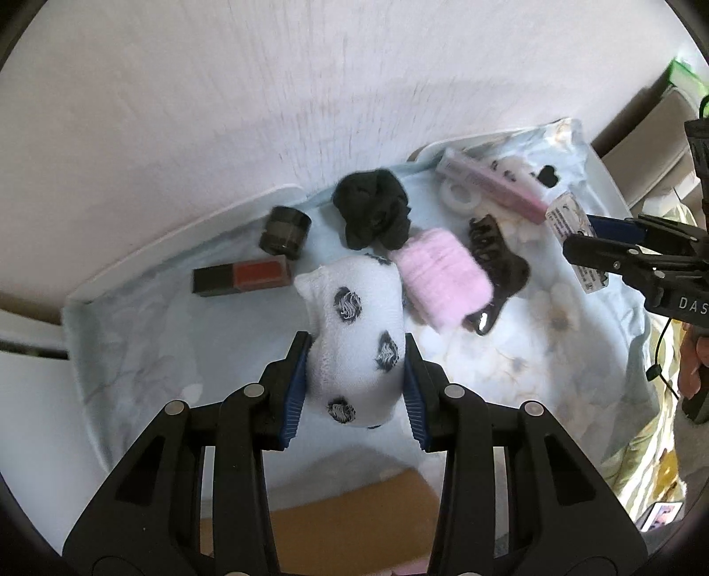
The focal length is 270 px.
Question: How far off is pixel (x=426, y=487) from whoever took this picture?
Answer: 6 in

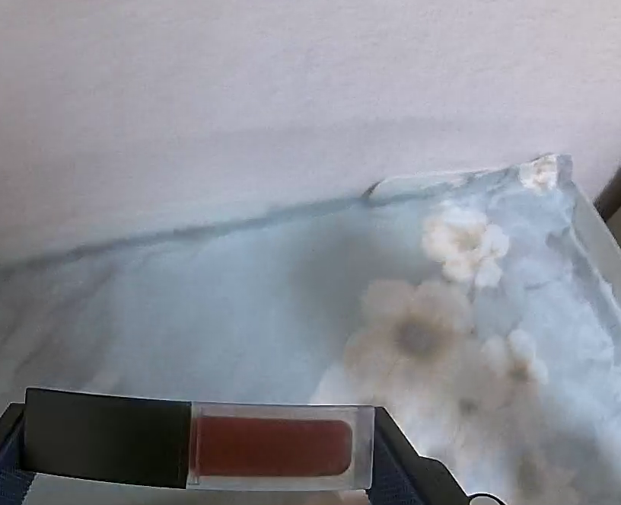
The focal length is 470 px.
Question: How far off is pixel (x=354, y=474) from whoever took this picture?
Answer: 4 in

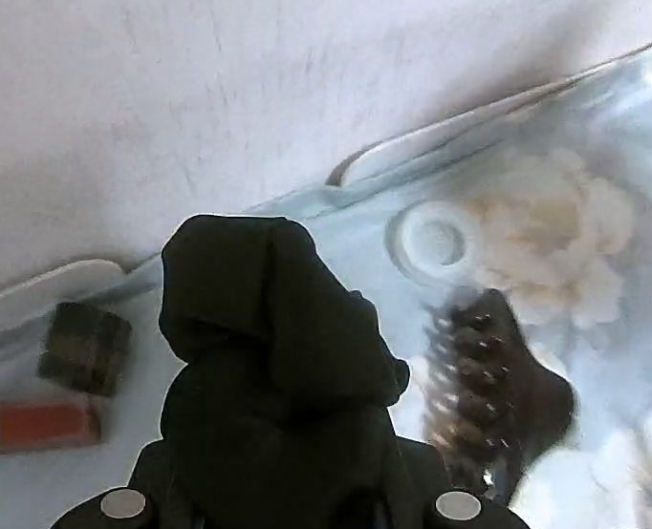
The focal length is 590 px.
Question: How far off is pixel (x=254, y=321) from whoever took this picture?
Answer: 4 in

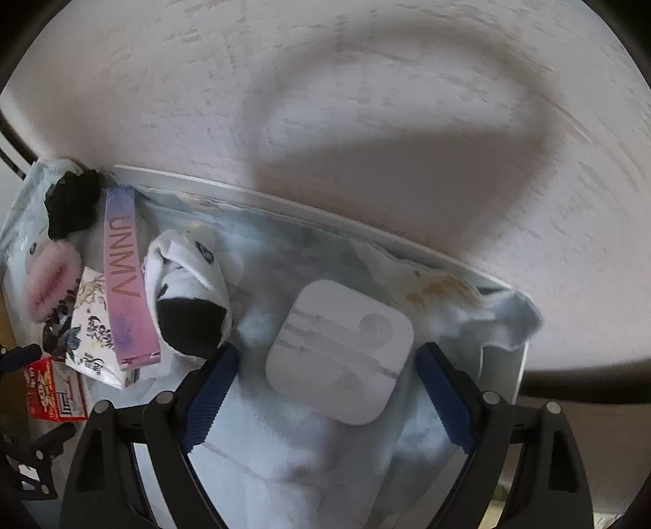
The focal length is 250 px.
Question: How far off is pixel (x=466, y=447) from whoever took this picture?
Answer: 2 in

